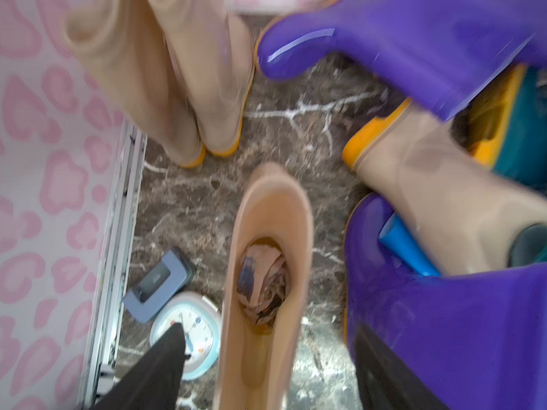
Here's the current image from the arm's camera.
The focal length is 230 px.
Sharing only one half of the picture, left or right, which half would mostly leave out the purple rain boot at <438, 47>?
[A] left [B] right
A

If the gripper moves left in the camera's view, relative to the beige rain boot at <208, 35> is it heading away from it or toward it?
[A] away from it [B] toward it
B

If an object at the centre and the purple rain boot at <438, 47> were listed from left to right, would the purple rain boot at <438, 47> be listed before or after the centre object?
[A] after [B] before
A

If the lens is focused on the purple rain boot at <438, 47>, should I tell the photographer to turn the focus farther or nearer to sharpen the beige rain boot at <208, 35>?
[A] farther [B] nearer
B

